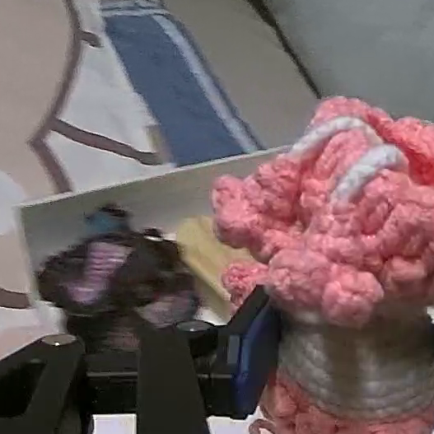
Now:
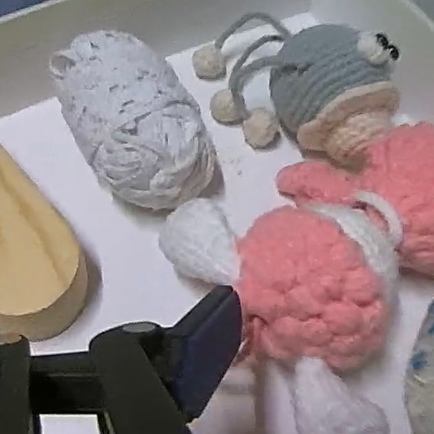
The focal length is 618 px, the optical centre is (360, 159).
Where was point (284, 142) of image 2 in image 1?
hidden
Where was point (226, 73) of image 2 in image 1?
hidden
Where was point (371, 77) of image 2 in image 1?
out of view
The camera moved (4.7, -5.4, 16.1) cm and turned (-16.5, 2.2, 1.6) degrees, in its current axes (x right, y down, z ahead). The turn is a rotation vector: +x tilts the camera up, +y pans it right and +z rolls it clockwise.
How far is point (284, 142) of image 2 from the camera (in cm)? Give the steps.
In image 1: hidden, so can't triangulate
Estimated depth: about 26.5 cm
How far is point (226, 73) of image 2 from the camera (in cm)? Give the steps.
In image 1: hidden, so can't triangulate
Estimated depth: about 28.0 cm
